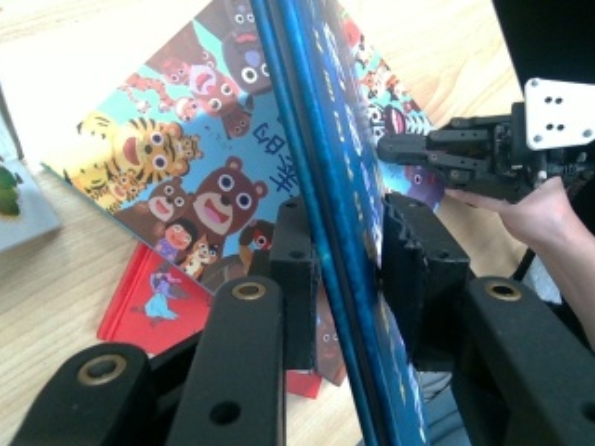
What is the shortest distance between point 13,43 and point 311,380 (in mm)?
307

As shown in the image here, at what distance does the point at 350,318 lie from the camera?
88mm

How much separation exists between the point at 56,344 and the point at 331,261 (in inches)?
9.27

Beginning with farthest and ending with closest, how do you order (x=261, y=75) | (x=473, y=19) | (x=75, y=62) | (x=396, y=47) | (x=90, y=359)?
(x=473, y=19) → (x=396, y=47) → (x=261, y=75) → (x=75, y=62) → (x=90, y=359)

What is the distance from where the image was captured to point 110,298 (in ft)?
0.88

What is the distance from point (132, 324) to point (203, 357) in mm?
228

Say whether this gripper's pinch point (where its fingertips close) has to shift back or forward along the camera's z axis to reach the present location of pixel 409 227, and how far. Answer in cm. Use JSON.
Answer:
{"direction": "back", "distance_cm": 1.9}

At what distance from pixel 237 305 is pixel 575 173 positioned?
0.35 meters

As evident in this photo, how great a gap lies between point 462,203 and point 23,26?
41.4 centimetres

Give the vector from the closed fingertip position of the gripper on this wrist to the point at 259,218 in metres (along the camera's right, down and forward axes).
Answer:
(-0.041, -0.005, 0.187)

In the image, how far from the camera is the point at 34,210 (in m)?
0.23

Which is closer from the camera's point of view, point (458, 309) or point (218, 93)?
point (458, 309)

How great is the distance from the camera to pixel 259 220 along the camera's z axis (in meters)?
0.30

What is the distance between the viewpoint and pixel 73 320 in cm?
25.6

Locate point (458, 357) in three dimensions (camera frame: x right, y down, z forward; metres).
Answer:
(0.032, 0.027, 0.079)

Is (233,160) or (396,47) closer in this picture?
(233,160)

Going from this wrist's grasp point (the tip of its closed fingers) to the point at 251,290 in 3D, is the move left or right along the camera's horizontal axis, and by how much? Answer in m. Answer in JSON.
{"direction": "left", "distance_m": 0.022}

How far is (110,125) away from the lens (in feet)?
0.82

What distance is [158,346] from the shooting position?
0.27 meters

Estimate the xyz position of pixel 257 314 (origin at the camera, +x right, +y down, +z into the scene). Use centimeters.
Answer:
(-0.7, 1.5, 6.8)

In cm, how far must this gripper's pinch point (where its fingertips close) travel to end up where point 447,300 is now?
3.8

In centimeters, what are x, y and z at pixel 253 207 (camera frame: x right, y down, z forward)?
(-3.2, -1.2, 29.7)

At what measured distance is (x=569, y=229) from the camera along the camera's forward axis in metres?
0.35

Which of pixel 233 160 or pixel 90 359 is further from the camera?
pixel 233 160

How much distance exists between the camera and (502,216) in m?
0.37

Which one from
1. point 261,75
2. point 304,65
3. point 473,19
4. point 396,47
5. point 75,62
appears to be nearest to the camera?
point 304,65

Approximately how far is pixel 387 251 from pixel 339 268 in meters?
0.02
